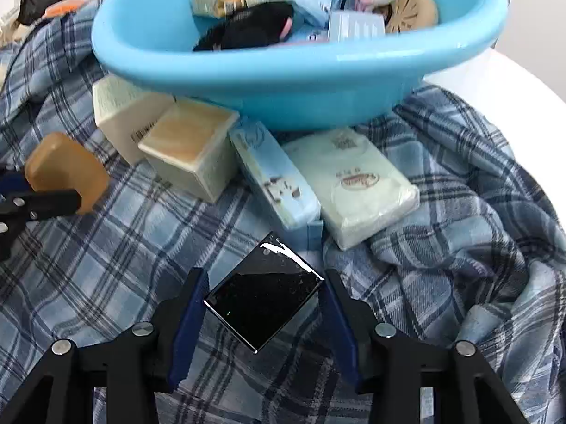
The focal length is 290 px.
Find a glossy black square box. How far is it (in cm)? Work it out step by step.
Pixel: (262, 300)
Edge pixels: (228, 328), (299, 257)
Size in pixels = √((299 - 228)² + (328 - 257)²) = 100 px
Physical size ≈ 4.1 cm
Depth = focal length × physical size / size in pixels = 290 × 4.1 / 100 = 11.9 cm
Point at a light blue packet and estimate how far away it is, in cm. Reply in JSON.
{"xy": [276, 180], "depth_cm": 14.7}
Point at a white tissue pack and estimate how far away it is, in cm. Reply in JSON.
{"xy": [355, 184], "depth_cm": 14.3}
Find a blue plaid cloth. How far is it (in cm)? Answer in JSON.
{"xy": [170, 244], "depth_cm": 17.6}
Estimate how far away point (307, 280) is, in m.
0.111
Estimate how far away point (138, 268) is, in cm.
17.4
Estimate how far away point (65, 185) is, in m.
0.154
